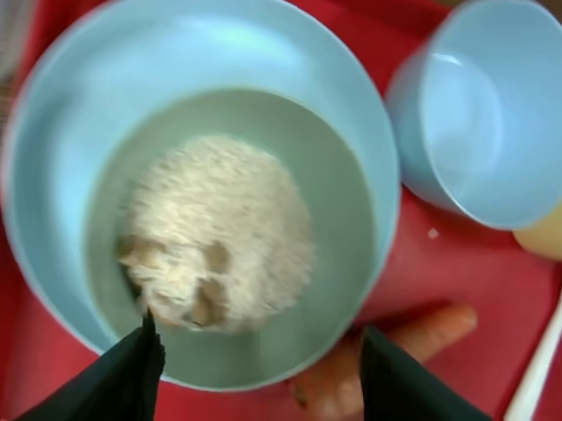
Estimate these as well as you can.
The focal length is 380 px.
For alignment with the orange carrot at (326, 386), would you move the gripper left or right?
Right, as far as I can tell.

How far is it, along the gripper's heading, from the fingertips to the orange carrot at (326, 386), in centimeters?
6.0 cm more.

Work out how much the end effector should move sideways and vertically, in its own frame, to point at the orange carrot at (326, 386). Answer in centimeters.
You'd move 3.3 cm right and 8.9 cm down.

